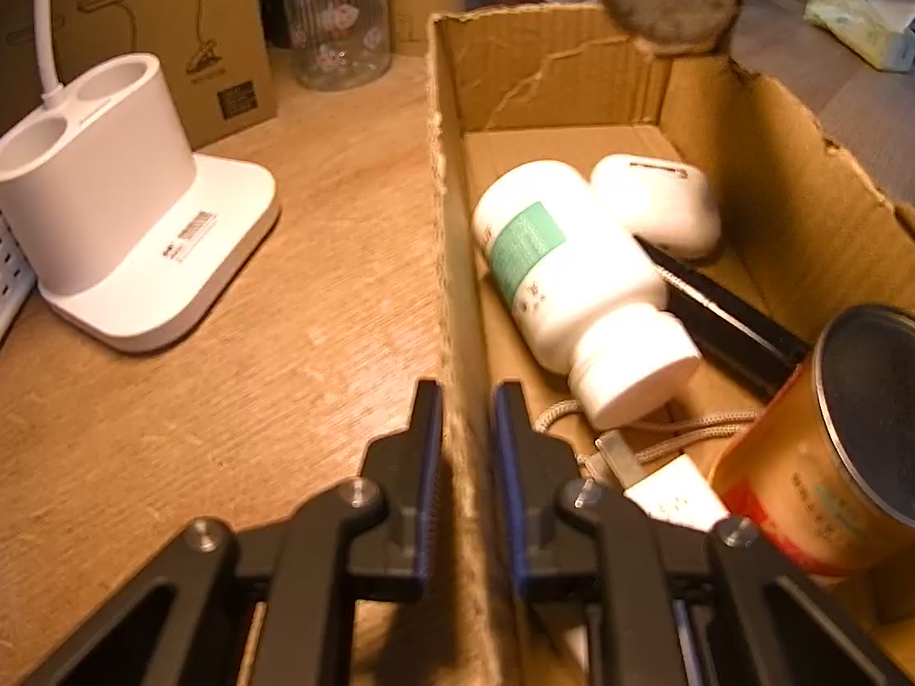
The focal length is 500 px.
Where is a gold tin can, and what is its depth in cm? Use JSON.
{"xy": [867, 458], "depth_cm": 6.5}
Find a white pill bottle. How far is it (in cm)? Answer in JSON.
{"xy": [581, 292], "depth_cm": 12.3}
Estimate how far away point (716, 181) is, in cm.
19.5
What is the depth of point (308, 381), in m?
0.152
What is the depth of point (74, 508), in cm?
11.2
